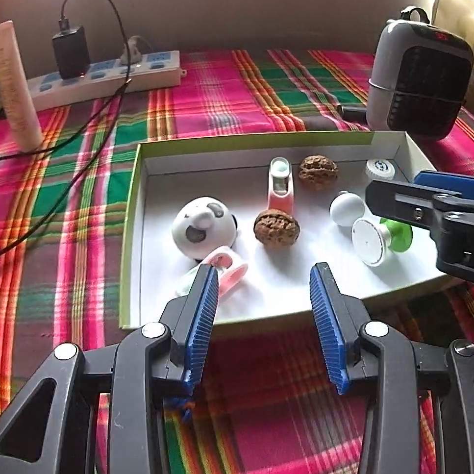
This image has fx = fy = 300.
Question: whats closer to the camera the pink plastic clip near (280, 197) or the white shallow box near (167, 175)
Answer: The pink plastic clip

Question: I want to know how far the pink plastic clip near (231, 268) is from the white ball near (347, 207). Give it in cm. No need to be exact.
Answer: 9 cm

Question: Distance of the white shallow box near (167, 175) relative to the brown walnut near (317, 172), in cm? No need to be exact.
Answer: 12 cm

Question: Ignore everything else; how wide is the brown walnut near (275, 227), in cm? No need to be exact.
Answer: 3 cm

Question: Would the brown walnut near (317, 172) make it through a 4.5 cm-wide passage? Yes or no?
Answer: Yes

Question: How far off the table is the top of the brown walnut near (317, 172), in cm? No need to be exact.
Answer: 3 cm

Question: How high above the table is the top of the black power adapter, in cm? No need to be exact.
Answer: 9 cm

